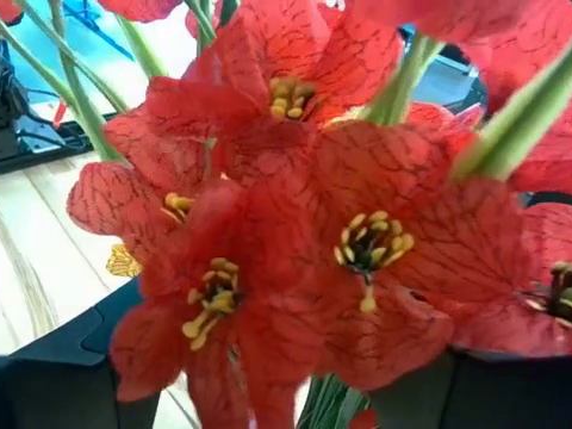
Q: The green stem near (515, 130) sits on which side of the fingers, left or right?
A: Right
